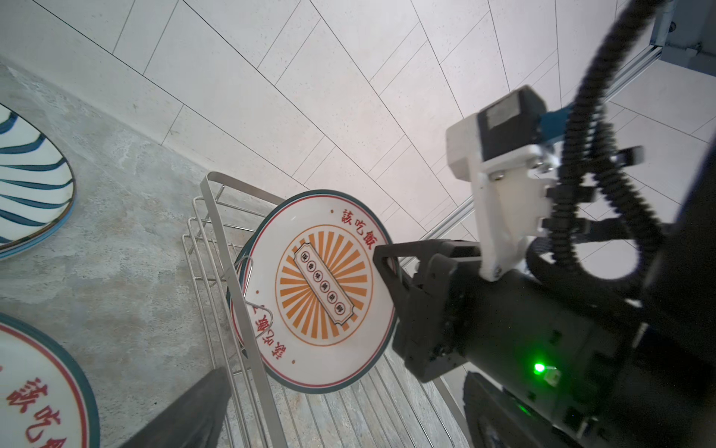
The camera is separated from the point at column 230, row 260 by 221 millimeters.
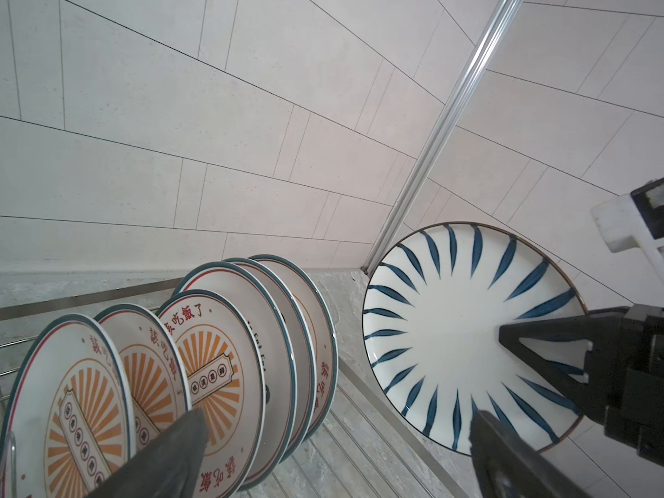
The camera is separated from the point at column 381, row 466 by 371 millimeters.
